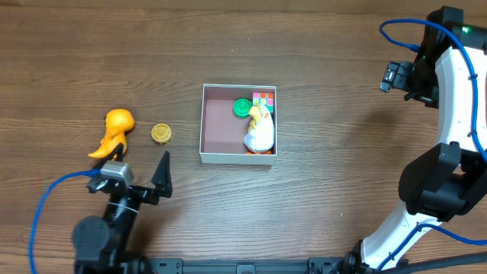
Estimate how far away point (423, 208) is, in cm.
55.9
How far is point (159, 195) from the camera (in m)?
0.678
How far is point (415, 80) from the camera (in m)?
0.695
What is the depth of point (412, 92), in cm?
72.7
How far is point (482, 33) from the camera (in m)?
0.555
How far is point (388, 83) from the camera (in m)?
0.766
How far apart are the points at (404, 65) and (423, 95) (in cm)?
7.7
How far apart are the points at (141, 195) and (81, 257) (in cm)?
13.9
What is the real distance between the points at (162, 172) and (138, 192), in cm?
5.4
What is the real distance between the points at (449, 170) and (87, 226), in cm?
53.5
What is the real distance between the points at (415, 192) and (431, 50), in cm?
25.1
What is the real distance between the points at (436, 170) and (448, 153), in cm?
2.9
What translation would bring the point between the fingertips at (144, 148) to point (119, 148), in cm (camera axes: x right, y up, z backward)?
-4.9, 0.0, -0.2
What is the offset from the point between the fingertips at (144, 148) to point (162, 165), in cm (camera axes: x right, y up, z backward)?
4.6, -3.0, 4.0
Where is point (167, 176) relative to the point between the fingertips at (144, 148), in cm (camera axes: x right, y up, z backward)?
5.1, -5.3, 1.6
